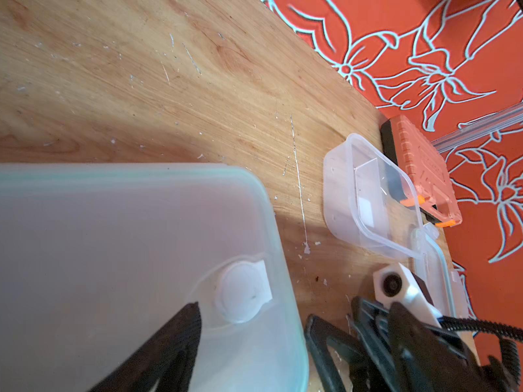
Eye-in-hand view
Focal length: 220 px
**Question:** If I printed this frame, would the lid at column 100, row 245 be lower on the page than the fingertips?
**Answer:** No

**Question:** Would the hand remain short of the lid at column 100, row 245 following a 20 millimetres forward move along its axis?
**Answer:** Yes

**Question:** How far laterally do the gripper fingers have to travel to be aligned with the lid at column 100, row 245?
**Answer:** Left by 118 millimetres

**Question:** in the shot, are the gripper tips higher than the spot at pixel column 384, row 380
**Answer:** Yes

